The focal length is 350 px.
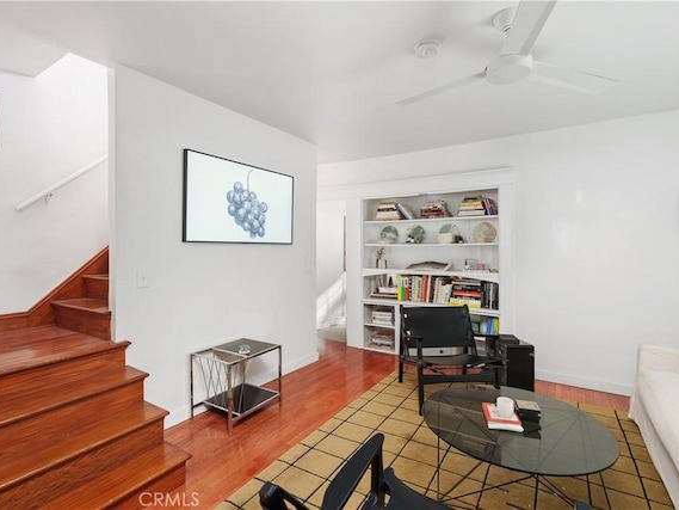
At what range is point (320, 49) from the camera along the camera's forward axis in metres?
2.06

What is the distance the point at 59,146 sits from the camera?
292 cm

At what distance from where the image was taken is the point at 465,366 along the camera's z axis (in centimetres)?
280

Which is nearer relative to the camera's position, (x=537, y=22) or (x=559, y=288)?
(x=537, y=22)

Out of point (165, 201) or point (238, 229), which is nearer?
point (165, 201)

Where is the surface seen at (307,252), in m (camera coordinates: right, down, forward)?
(-0.36, -0.03, 3.86)

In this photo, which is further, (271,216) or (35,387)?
(271,216)

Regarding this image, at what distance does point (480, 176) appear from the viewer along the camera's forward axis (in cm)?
371

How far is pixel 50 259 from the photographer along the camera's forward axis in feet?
9.35

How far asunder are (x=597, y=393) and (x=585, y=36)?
2.92 metres

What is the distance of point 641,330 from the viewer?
3.08m

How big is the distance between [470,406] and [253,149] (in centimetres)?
267

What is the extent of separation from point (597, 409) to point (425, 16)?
3088 mm

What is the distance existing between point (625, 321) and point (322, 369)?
2.86m

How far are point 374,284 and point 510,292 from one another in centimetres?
165

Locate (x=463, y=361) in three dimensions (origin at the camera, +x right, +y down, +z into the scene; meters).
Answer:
(1.02, 0.88, 2.90)

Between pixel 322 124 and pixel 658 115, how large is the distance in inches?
114

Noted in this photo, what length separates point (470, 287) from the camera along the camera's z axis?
386cm

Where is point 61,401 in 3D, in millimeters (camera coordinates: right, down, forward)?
(-1444, 762, 1810)

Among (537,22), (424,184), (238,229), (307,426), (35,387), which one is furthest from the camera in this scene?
(424,184)

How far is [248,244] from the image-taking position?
3.15 meters

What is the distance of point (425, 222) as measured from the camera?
432 cm

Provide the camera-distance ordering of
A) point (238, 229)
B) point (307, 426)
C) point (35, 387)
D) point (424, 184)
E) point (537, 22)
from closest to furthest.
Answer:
point (537, 22) < point (35, 387) < point (307, 426) < point (238, 229) < point (424, 184)
